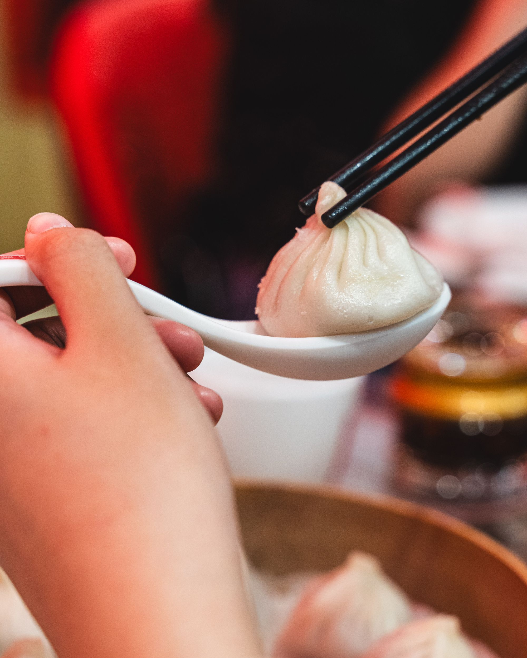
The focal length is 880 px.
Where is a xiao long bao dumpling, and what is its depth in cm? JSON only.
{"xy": [344, 276], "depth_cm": 23.6}
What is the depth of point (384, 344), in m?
0.237
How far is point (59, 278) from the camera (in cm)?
19.6
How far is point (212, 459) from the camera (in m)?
0.189
